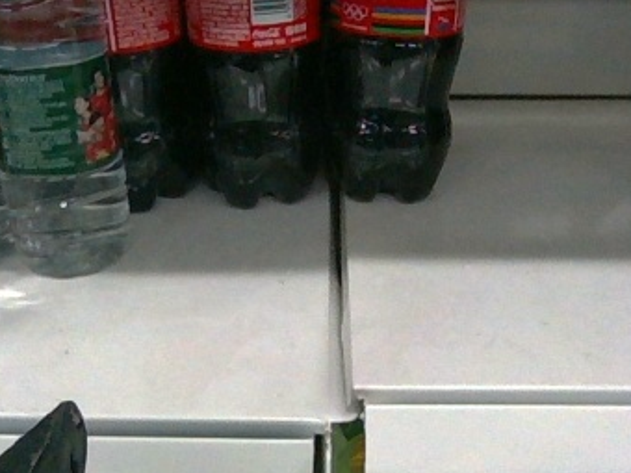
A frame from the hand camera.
**Question:** In this picture, how far from the camera is pixel [533, 299], in centimetres?
**Answer:** 36.8

**Question:** Depth-wise, which is further back, pixel [71, 292] or pixel [362, 383]?
**Answer:** pixel [71, 292]

**Question:** Pixel [531, 281]: how much farther than pixel [624, 460], in centimetres?
**Answer:** 7.8

**Question:** what depth is pixel [58, 275] at
Use centimetres.
**Answer:** 40.3

**Question:** How much distance separates the camera from pixel [477, 182], in centimetres?
**Answer:** 48.7

**Question:** I'm wondering how far pixel [624, 460] is from pixel [71, 292]. Use centimetres.
**Answer:** 28.0

